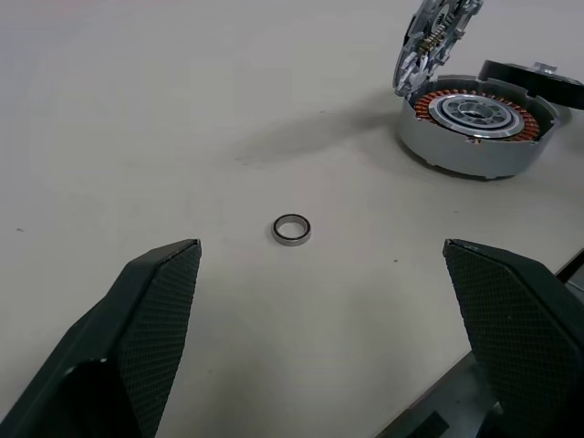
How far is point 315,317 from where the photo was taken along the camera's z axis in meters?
0.146

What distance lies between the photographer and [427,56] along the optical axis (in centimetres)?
22.1

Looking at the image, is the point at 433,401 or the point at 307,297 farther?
the point at 307,297

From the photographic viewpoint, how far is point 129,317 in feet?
0.202

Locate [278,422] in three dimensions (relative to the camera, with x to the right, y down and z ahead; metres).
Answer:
(-0.004, 0.065, 0.115)

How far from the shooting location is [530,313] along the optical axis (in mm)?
67

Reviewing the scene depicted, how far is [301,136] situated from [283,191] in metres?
0.060

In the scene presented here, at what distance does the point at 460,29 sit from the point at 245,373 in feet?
0.783

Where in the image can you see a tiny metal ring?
(292, 229)

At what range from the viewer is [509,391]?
73 millimetres

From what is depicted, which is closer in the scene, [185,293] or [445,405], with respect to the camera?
[185,293]

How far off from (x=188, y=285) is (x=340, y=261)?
0.092m

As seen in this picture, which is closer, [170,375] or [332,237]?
[170,375]

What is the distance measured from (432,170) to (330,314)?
12.7 cm

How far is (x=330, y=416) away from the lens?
4.77 inches

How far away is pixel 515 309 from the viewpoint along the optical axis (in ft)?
0.233

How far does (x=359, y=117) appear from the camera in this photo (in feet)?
0.881

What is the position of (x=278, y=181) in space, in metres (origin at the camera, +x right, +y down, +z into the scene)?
(-0.008, -0.024, 0.214)
